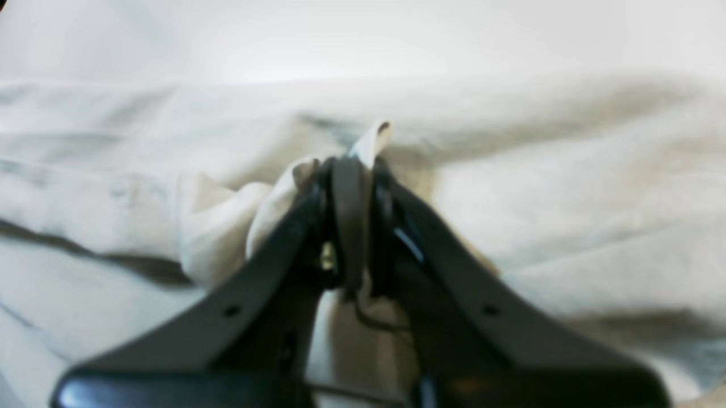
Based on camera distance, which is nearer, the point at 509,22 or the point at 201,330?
the point at 201,330

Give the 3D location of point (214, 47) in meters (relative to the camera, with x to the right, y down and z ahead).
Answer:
(-0.085, -0.090, 0.177)

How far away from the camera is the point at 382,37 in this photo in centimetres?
14.0

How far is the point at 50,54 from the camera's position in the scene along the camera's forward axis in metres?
0.238

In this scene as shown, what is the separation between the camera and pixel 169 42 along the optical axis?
19.2 cm

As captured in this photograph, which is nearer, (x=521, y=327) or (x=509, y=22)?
(x=521, y=327)

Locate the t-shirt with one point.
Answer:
(539, 169)

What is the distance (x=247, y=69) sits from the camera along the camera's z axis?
0.163 metres

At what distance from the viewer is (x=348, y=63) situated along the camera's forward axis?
0.463 ft

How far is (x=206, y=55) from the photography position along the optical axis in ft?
0.584

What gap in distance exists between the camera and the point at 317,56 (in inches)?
5.87

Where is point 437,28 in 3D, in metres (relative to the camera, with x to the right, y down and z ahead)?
(0.031, -0.075, 0.132)

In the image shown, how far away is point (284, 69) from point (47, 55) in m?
0.231

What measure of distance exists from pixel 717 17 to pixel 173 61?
0.248 meters

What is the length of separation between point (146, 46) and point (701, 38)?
274 millimetres

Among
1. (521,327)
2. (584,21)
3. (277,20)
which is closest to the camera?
(521,327)

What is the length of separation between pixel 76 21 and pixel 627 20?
34.7 cm

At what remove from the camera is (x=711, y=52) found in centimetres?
9.7
